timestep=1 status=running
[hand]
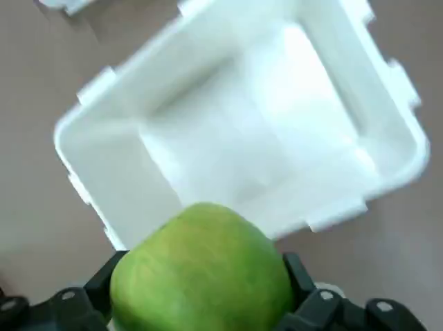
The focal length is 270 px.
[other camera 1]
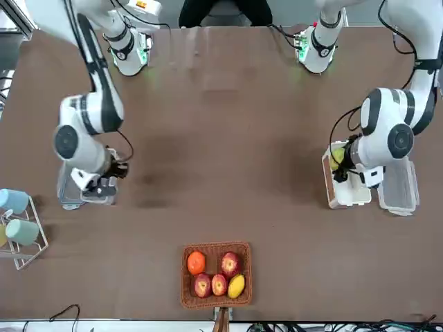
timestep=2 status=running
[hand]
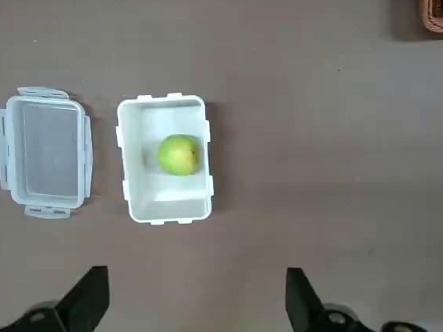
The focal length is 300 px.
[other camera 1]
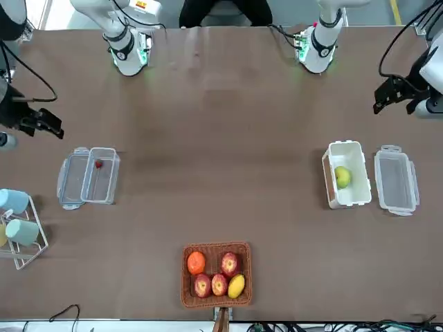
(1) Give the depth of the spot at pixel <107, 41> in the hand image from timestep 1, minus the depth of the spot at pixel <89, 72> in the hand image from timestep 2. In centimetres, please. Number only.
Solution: -32.1
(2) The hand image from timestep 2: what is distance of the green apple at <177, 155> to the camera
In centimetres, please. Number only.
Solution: 56.2
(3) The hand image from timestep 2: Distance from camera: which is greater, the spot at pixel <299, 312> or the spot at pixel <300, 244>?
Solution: spot at pixel <300, 244>
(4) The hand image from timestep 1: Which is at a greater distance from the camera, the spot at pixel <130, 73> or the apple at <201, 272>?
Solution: spot at pixel <130, 73>
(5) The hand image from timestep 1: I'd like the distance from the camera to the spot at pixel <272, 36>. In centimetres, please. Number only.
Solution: 23.6
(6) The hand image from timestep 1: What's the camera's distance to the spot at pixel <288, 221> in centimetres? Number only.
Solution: 19.0
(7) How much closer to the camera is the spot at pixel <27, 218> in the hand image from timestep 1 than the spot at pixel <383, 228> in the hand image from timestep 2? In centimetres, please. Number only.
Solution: 28.1
